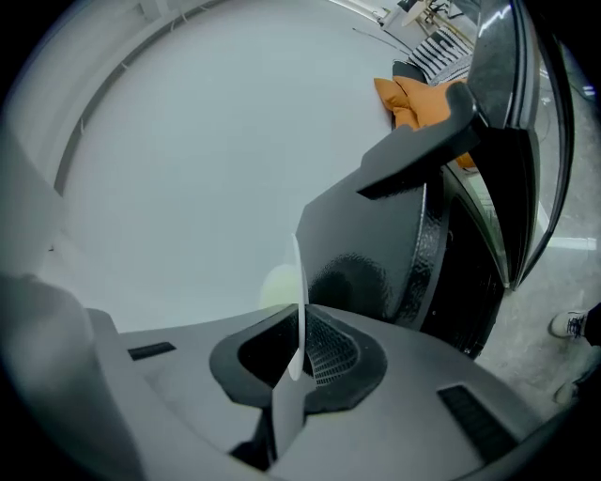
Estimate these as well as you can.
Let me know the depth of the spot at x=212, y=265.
About 46.9 centimetres.
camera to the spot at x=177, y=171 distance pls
About 41.9 centimetres.
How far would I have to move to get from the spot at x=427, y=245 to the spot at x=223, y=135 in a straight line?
About 67.8 centimetres.
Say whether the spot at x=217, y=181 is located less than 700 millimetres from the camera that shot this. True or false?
True.
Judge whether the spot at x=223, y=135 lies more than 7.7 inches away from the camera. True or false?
True.
